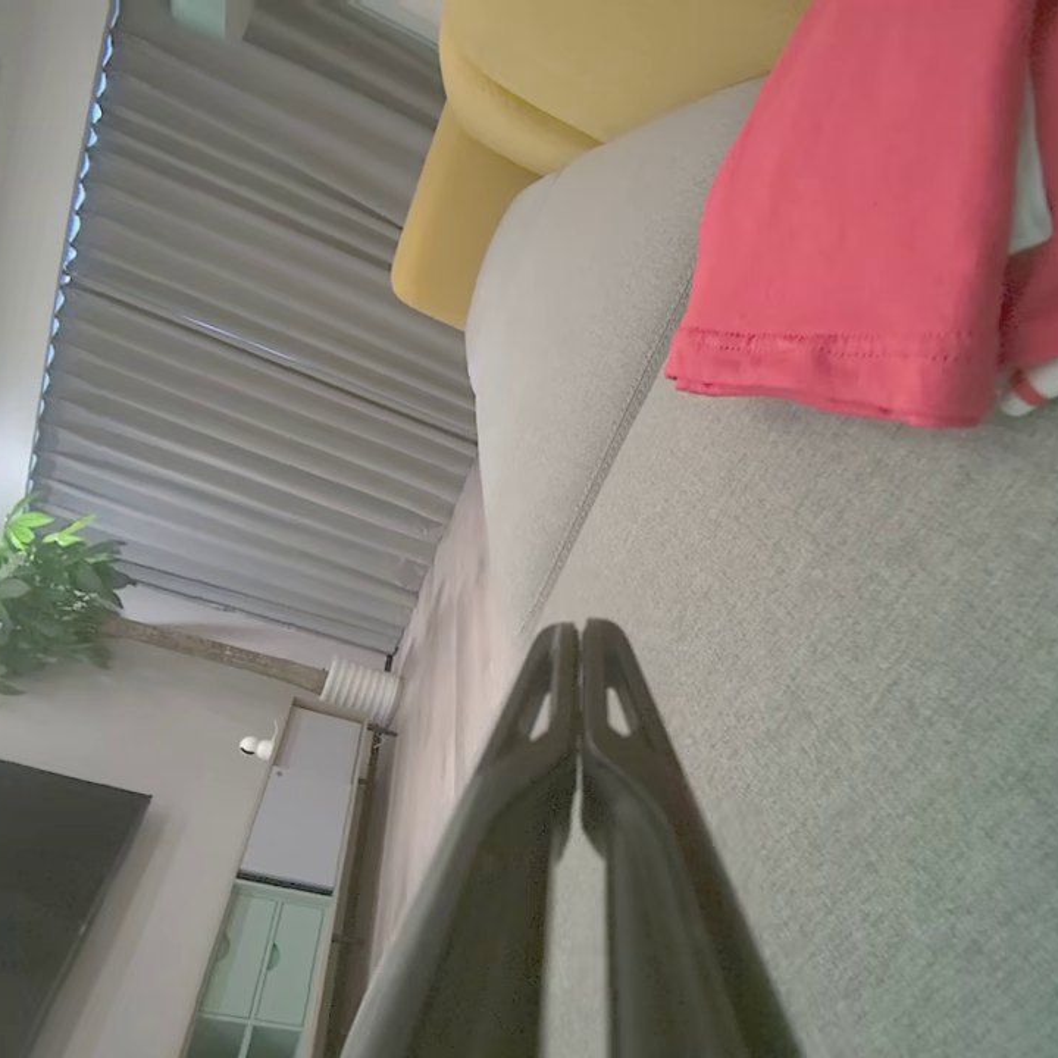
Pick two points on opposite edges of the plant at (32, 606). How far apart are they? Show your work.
Real size ≈ 71.9 cm
Opposite edges: (9, 694), (53, 531)
Size in pixels = √((53 − 9)² + (694 − 531)²) = 169 px
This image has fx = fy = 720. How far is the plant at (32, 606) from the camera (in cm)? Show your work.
Depth = focal length × real size ÷ size in pixels = 720 × 71.9 ÷ 169 = 306.3 cm
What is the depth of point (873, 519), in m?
0.195
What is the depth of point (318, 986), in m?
2.140
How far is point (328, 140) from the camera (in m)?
3.115
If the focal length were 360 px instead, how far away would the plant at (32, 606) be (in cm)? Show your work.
Depth = focal length × real size ÷ size in pixels = 360 × 71.9 ÷ 169 = 153.2 cm
